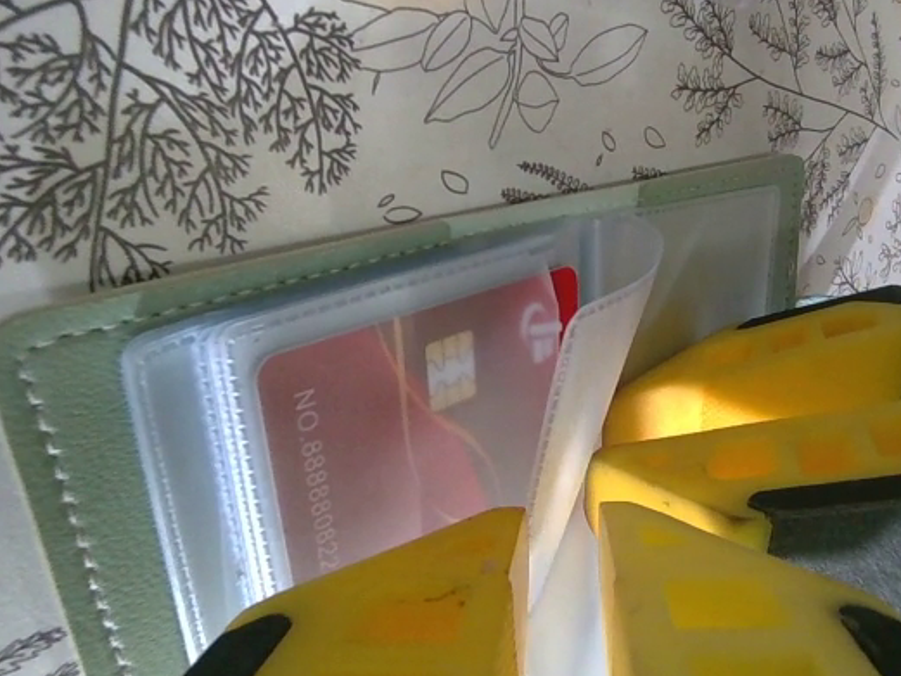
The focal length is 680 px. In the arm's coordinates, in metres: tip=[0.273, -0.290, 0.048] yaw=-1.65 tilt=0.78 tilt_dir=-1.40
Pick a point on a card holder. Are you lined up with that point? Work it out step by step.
Card holder: at (78, 396)
Spot straight below the gripper: (480, 484)
Error right in the image ≈ -0.047 m
Error up in the image ≈ 0.027 m
Image right, in the arm's axes = (cos(yaw), sin(yaw)) = (cos(-1.65), sin(-1.65)) = (-0.079, -0.997)
Image up, in the arm's axes = (-sin(yaw), cos(yaw)) = (0.997, -0.079)
Move = error right × image right + error up × image up = -0.047 × (-0.079, -0.997) + 0.027 × (0.997, -0.079) = (0.031, 0.045) m
Goal = tip + move = (0.273, -0.290) + (0.031, 0.045) = (0.304, -0.245) m
Distance to move = √(0.031² + 0.045²) = 0.055 m
Lined up (within 0.02 m)? 0.055 ≥ 0.02, so no
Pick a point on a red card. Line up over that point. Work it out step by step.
Red card: at (383, 433)
Spot straight below the gripper: (480, 484)
Error right in the image ≈ -0.016 m
Error up in the image ≈ 0.015 m
Image right, in the arm's axes = (cos(yaw), sin(yaw)) = (cos(-1.65), sin(-1.65)) = (-0.079, -0.997)
Image up, in the arm's axes = (-sin(yaw), cos(yaw)) = (0.997, -0.079)
Move = error right × image right + error up × image up = -0.016 × (-0.079, -0.997) + 0.015 × (0.997, -0.079) = (0.016, 0.015) m
Goal = tip + move = (0.273, -0.290) + (0.016, 0.015) = (0.289, -0.275) m
Distance to move = √(0.016² + 0.015²) = 0.022 m
Lined up before the move (within 0.02 m)? 0.022 ≥ 0.02, so no
